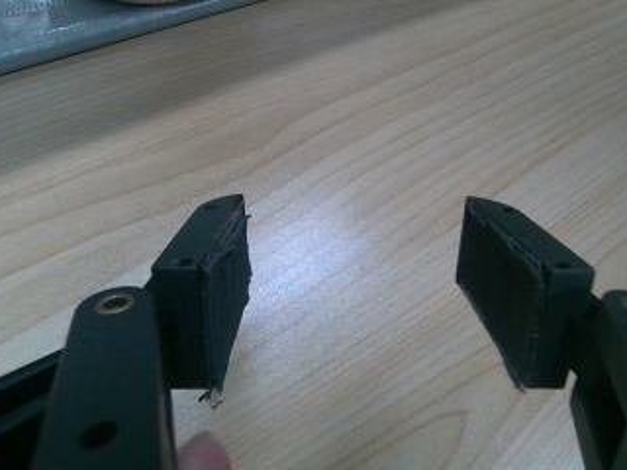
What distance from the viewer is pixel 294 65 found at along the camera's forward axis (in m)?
0.20

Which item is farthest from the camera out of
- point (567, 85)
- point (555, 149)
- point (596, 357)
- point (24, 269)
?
point (567, 85)

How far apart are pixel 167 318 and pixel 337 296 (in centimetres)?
7.8

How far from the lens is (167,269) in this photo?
7.7 cm

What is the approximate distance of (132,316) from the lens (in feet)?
0.24

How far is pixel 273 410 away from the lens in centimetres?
12.9

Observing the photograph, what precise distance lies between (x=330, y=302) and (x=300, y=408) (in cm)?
3.6

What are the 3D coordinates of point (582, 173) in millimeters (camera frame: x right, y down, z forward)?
(127, -29, 195)

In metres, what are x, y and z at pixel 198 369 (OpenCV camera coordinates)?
(-0.022, 0.026, 0.084)

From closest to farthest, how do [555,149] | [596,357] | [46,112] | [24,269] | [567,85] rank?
[596,357]
[24,269]
[46,112]
[555,149]
[567,85]

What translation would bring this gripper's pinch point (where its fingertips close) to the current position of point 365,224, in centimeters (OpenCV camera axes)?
(1.2, 0.0, 5.6)

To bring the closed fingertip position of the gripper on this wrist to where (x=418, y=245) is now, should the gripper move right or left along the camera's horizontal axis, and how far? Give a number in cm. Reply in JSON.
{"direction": "right", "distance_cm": 3.2}

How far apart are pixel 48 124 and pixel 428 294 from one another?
15.5 centimetres

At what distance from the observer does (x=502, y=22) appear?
238 millimetres

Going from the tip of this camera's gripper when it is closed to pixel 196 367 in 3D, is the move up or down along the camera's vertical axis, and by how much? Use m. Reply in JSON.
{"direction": "down", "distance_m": 0.030}

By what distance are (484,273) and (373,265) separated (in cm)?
6.4

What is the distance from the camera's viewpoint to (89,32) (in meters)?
0.18

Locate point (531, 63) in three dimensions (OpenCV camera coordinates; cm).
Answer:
(11.9, -9.3, 22.7)

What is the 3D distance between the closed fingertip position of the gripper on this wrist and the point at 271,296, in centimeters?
5.1

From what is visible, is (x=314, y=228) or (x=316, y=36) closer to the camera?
(x=314, y=228)

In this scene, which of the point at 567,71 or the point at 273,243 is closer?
the point at 273,243

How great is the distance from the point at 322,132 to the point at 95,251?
9.8cm

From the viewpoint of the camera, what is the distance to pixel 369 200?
0.17 m

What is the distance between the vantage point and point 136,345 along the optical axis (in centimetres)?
6.6

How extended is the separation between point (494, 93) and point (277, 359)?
16.8 cm

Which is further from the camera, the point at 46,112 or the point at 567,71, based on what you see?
the point at 567,71

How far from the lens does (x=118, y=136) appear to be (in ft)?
0.54
